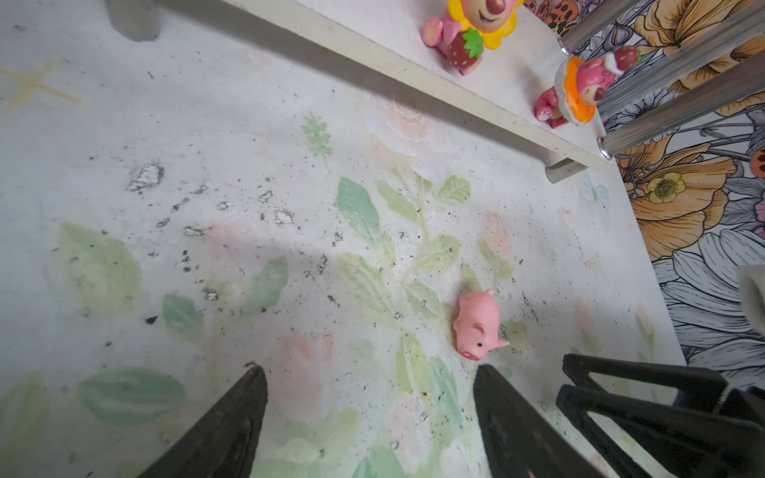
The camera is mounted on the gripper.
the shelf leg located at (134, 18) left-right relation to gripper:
left
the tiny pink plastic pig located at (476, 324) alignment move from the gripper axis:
right 7.7 cm and down 5.7 cm
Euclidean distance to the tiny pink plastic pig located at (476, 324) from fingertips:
12.7 cm
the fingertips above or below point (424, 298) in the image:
below
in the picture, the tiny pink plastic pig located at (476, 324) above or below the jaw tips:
above
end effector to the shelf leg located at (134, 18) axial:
11.9 cm
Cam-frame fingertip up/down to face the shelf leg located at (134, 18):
up
